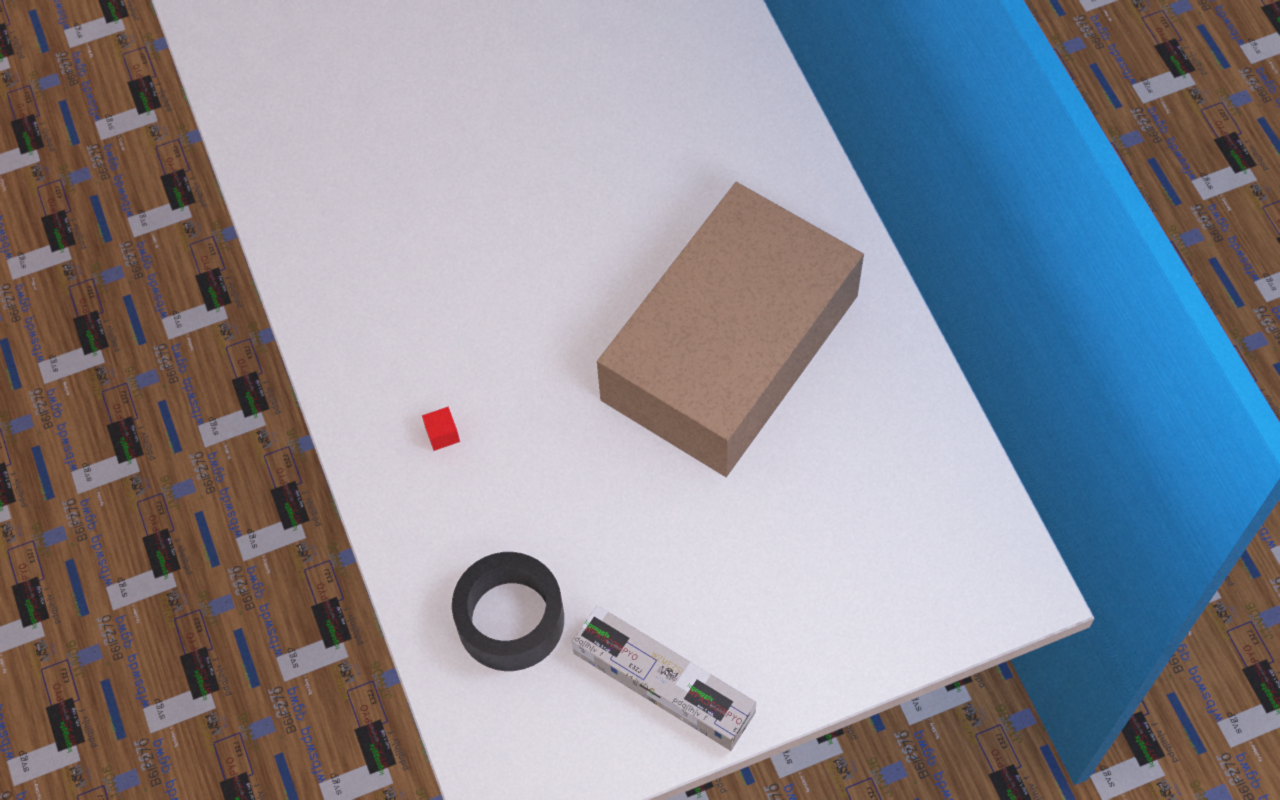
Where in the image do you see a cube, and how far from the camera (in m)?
(441,428), 2.017 m

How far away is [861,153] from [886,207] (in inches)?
3.14

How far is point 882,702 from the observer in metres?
1.912

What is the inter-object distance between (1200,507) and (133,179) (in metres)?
1.847

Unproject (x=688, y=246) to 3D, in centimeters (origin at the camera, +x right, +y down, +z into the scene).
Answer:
(5.0, -15.7, 202.9)

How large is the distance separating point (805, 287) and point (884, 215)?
1.908 feet

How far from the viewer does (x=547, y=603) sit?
6.275 ft

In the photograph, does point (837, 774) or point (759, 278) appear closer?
point (759, 278)

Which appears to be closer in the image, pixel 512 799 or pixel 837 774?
pixel 512 799

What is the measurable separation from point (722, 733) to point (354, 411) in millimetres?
519

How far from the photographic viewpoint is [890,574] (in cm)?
196.8

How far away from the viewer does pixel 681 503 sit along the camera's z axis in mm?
2006

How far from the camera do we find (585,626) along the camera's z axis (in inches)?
75.25

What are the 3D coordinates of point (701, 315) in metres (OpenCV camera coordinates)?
(0.062, -0.085, 1.994)

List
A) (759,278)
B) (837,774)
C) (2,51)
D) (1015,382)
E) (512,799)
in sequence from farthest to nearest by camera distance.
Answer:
(2,51) → (837,774) → (1015,382) → (759,278) → (512,799)

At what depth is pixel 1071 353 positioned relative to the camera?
6.874ft

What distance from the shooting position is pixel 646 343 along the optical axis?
78.04 inches

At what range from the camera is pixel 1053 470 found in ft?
7.490
